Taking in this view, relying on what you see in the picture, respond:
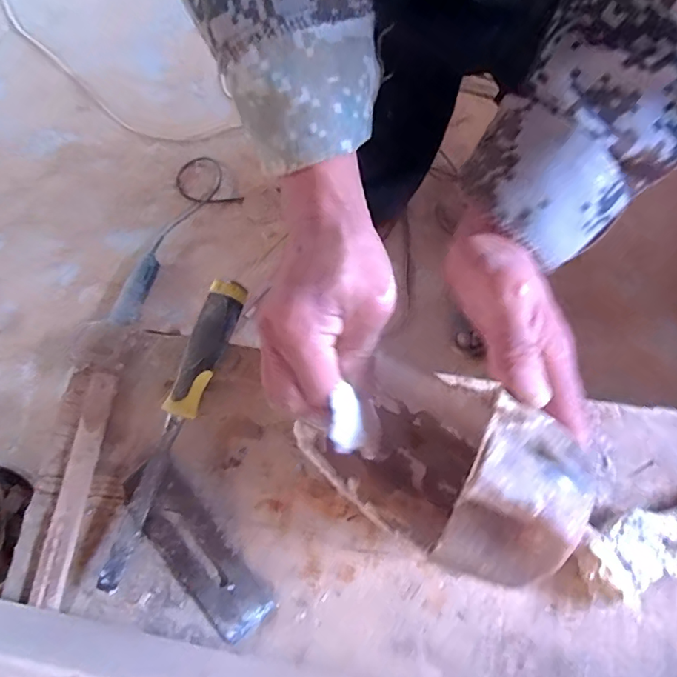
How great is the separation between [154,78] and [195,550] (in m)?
1.36

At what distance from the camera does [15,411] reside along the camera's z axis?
1.12 metres

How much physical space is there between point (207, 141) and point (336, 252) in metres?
1.17

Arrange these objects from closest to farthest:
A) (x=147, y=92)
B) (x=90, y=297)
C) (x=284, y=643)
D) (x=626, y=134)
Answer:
1. (x=626, y=134)
2. (x=284, y=643)
3. (x=90, y=297)
4. (x=147, y=92)

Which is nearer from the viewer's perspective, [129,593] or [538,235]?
[538,235]

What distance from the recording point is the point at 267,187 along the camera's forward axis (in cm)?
122.1

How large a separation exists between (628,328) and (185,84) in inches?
52.07

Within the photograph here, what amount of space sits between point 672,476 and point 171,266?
1090 mm

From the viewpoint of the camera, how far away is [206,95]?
1.33 m

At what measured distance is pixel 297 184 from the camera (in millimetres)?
1233

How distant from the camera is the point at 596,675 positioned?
0.36m

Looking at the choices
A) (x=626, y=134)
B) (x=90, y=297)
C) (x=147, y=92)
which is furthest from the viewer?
(x=147, y=92)

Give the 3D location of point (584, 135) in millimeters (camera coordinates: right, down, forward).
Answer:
(132, -109, 262)

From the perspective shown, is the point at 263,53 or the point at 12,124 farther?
the point at 12,124

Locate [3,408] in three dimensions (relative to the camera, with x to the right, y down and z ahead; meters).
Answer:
(-0.771, 0.161, 1.126)

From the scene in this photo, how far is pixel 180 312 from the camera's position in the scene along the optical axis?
118.8 centimetres

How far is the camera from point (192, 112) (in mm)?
1331

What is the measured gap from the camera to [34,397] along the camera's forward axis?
1134 mm

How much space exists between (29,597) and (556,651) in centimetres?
40.8

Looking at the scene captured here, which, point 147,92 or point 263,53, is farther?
point 147,92

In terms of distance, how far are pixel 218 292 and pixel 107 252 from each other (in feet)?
3.15

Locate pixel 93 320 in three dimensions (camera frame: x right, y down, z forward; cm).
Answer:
(-58.8, -4.4, 117.4)

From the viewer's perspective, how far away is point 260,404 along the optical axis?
41.8cm
